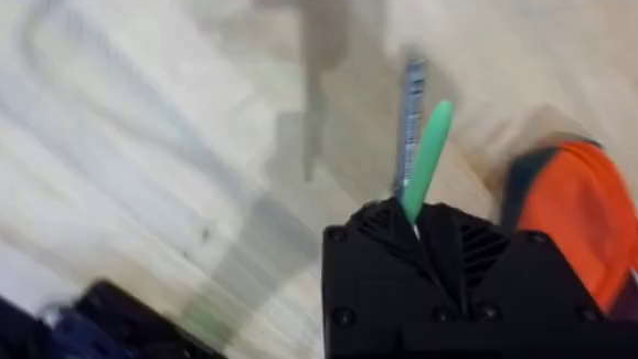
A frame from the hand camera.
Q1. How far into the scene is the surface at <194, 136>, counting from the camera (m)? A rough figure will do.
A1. 0.30 metres

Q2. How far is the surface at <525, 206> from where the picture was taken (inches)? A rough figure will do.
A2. 13 inches

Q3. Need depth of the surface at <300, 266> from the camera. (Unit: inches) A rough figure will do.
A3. 14 inches

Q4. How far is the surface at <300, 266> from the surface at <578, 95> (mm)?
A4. 271 millimetres

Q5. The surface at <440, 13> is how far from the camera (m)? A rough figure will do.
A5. 0.29 metres

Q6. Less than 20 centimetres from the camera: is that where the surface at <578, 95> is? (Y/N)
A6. N

